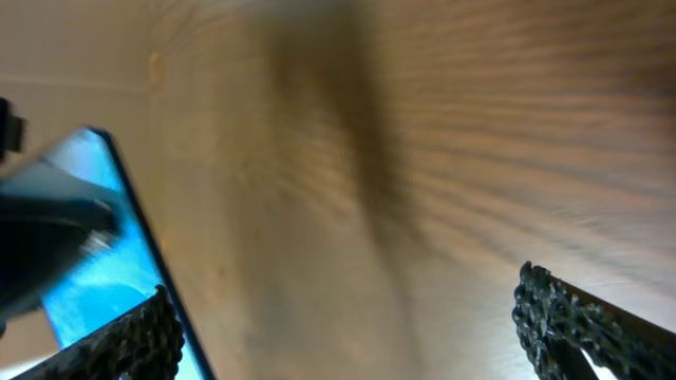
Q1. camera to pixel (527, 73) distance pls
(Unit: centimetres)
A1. It's roughly 15.2 cm from the lens.

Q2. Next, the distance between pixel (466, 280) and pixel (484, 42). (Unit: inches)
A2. Around 4.8 in.

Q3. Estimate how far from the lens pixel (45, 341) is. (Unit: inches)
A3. Estimated at 28.9 in.

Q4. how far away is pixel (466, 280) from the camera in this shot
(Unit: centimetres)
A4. I'd say 18.4 cm.

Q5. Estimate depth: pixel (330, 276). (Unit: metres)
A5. Looks like 0.284 m.

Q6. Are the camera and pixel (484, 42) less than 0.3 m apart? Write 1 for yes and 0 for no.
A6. 1

